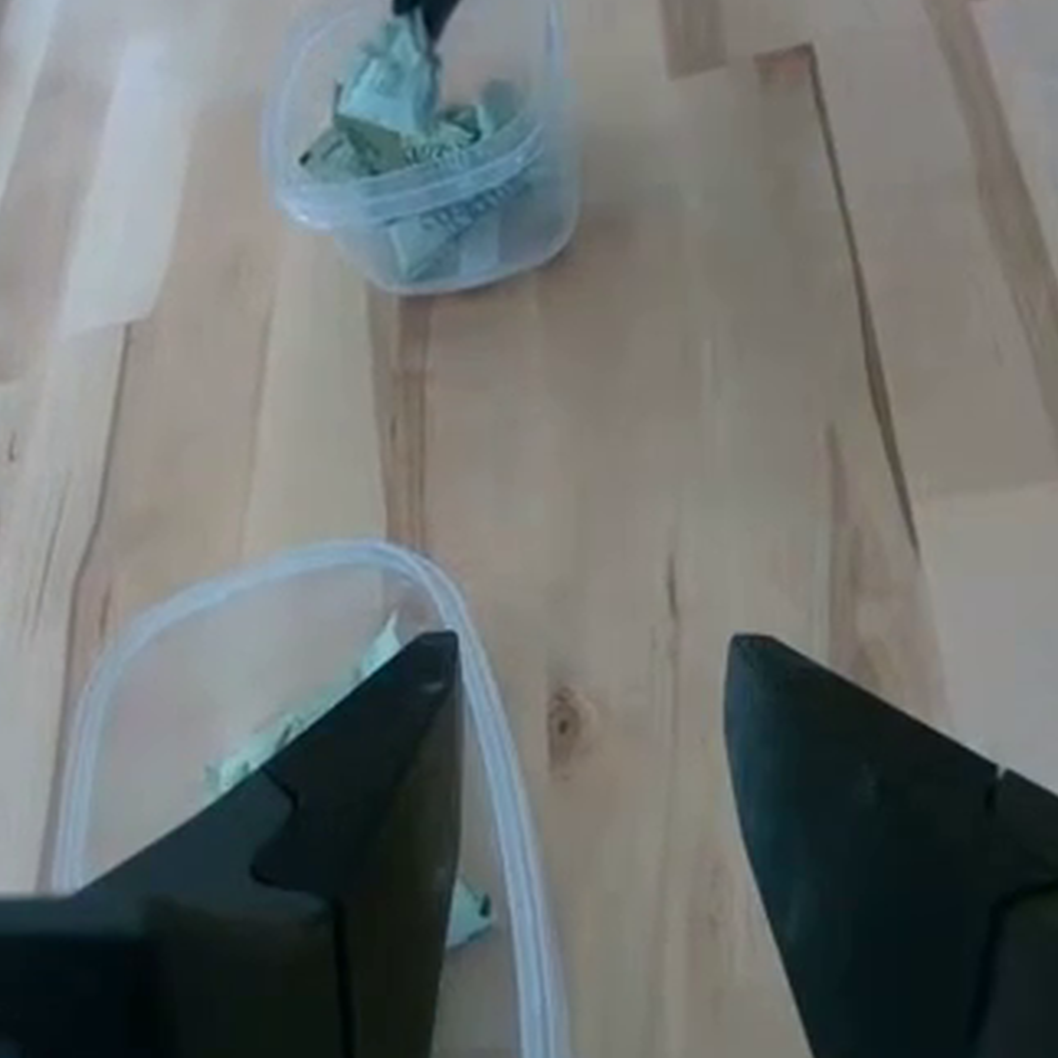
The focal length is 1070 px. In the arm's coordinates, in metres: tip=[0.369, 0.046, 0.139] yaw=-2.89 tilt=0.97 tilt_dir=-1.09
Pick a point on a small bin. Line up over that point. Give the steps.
Small bin: pixel (502, 188)
Spot straight below the gripper: (765, 929)
Gap right in the picture ≈ -0.038 m
Gap up in the picture ≈ 0.179 m
Picture right, in the arm's axes = (cos(yaw), sin(yaw)) = (cos(-2.89), sin(-2.89)) = (-0.969, -0.249)
Picture up, in the arm's axes = (-sin(yaw), cos(yaw)) = (0.249, -0.969)
Move = gap right × picture right + gap up × picture up = -0.038 × (-0.969, -0.249) + 0.179 × (0.249, -0.969) = (0.081, -0.164) m
New position = tip + move = (0.369, 0.046) + (0.081, -0.164) = (0.450, -0.118) m
Length of the move = √(0.081² + (-0.164)²) = 0.183 m
Lined up before the move (within 0.02 m)? 0.183 ≥ 0.02, so no
